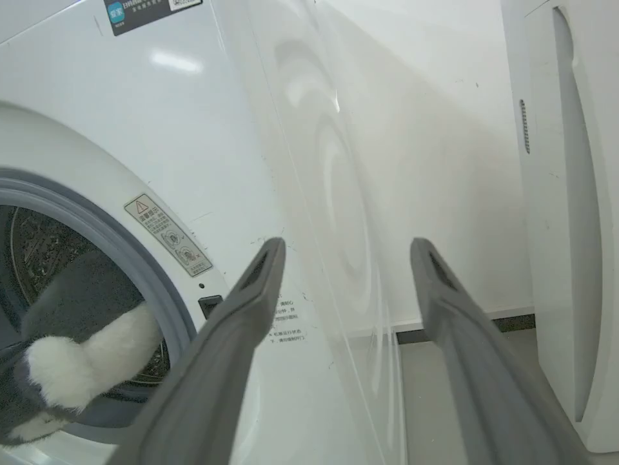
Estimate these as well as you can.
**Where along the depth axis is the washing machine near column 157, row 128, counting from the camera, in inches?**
9.0 inches.

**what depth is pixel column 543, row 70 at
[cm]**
I'd say 35.0 centimetres.

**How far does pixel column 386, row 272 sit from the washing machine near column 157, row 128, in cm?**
Estimated: 65.1 centimetres.

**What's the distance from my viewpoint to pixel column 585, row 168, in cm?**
Estimated at 33.8 centimetres.

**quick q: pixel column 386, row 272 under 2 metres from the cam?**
yes

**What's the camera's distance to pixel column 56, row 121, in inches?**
It's about 9.8 inches away.

